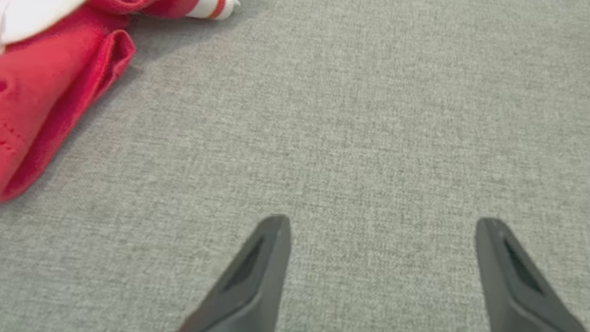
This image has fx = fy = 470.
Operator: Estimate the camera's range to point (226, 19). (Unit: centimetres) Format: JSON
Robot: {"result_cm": 23.0}
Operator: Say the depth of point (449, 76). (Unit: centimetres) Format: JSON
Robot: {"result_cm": 19.7}
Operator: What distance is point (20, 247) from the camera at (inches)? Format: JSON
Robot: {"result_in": 5.9}
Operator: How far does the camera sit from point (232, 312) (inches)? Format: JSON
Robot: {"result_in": 3.0}
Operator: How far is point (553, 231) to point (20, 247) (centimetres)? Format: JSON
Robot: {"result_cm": 16.7}
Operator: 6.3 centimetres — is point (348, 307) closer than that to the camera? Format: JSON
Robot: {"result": false}
